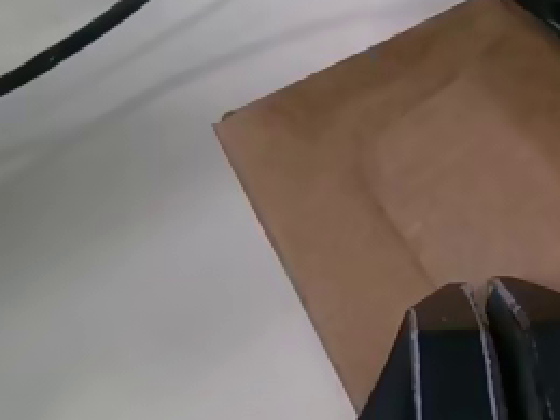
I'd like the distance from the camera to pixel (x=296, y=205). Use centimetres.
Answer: 13.1
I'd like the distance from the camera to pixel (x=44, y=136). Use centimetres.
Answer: 27.8
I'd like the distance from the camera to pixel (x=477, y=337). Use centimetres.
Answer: 7.4
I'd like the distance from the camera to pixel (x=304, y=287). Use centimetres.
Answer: 12.1
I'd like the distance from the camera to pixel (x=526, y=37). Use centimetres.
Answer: 13.2
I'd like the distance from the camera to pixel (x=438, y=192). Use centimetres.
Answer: 12.0
